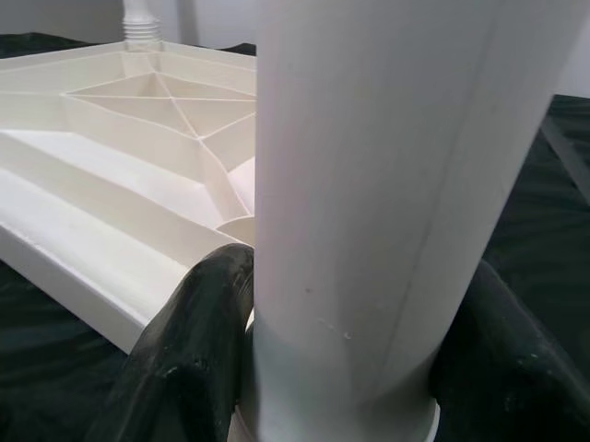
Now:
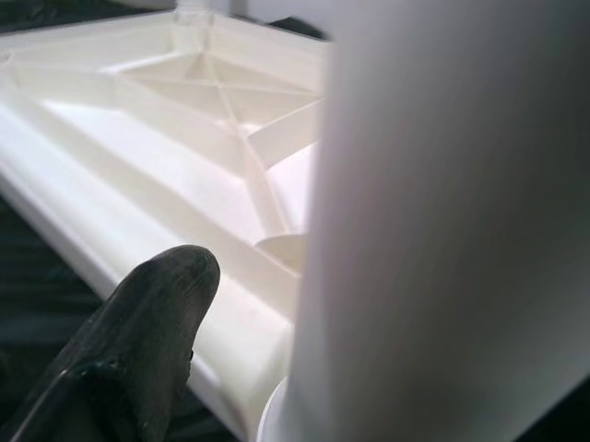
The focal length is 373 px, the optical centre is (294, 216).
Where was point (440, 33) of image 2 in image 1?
out of view
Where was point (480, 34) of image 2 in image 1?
out of view
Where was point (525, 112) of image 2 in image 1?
out of view
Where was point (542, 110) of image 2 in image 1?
out of view
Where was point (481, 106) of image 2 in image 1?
out of view
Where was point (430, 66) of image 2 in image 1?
out of view
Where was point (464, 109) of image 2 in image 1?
out of view
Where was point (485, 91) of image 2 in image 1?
out of view
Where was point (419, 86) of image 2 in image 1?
out of view
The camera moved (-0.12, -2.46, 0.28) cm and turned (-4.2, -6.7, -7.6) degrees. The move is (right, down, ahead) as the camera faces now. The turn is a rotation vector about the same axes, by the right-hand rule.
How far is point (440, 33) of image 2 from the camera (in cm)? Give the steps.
Same point in image 1: out of view, so can't triangulate
Depth ≈ 4.5 cm
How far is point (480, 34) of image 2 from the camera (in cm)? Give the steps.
Same point in image 1: out of view, so can't triangulate
Depth ≈ 4.3 cm
